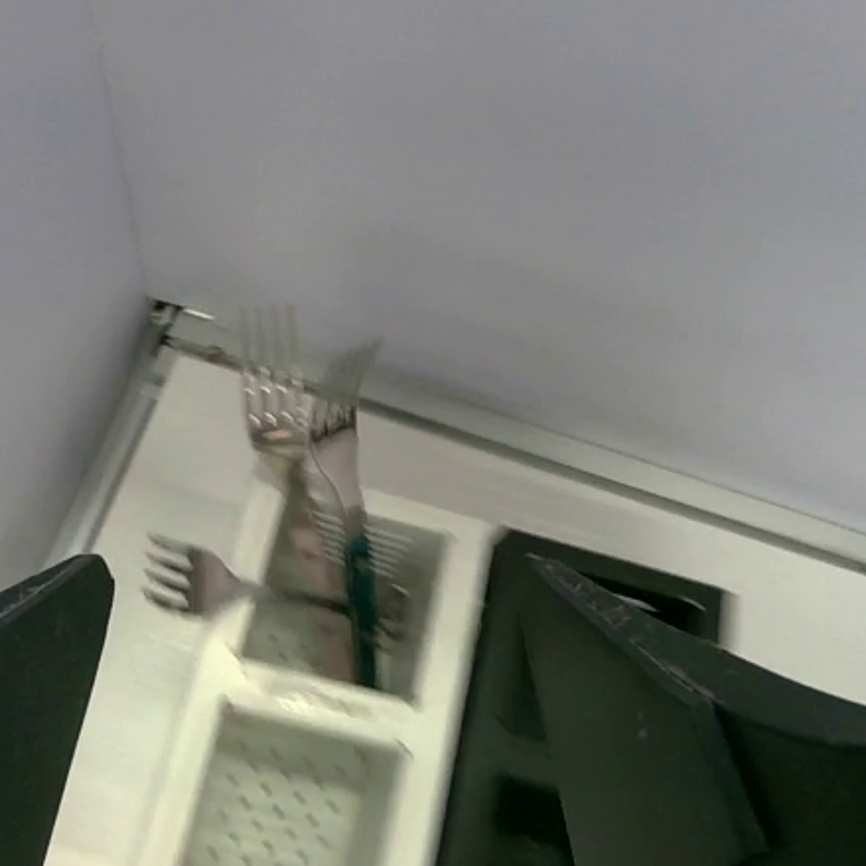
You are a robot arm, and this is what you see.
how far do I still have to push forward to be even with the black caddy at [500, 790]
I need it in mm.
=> About 17 millimeters along the axis.
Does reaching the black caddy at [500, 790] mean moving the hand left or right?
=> Easy: right.
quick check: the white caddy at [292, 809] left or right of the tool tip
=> The white caddy at [292, 809]? left.
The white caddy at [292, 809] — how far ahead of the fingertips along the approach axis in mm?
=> Close to 42 millimeters.
